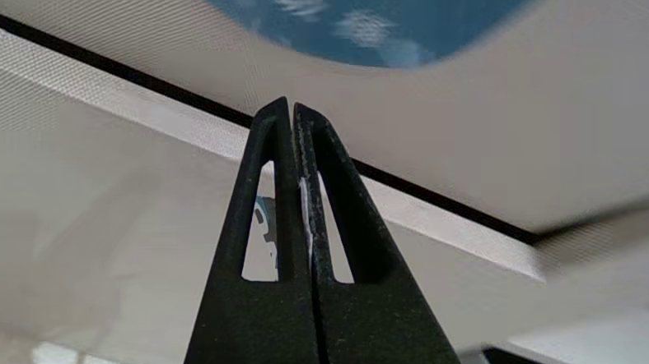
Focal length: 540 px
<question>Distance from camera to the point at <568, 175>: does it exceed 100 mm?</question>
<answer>Yes.</answer>
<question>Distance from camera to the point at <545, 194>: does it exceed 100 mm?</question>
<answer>Yes.</answer>
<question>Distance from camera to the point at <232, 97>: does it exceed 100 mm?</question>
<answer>Yes.</answer>
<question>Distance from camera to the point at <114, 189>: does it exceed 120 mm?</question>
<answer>Yes.</answer>
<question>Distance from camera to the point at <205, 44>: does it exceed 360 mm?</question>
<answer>No.</answer>
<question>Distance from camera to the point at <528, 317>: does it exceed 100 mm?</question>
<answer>Yes.</answer>
